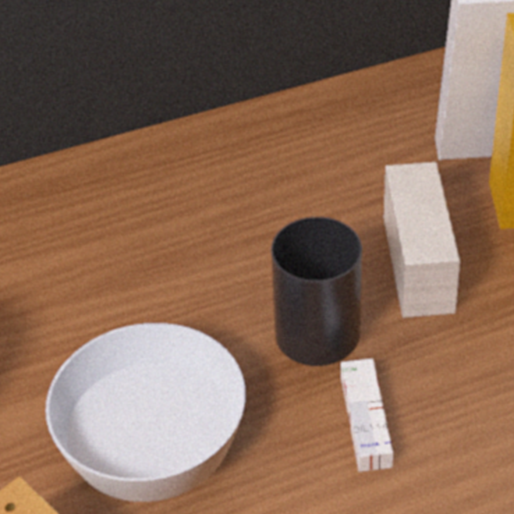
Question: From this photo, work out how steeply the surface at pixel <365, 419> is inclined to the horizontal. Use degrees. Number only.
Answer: 0

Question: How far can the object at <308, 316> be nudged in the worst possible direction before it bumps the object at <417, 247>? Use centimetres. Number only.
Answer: 3.2

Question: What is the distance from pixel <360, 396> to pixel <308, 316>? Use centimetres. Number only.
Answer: 6.2

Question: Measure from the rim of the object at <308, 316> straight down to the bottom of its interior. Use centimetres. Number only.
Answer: 7.8

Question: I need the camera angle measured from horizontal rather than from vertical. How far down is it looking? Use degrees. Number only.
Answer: 46

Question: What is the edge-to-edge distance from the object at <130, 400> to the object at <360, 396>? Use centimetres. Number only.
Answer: 7.0

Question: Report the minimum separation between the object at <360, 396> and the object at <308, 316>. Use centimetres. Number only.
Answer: 1.3

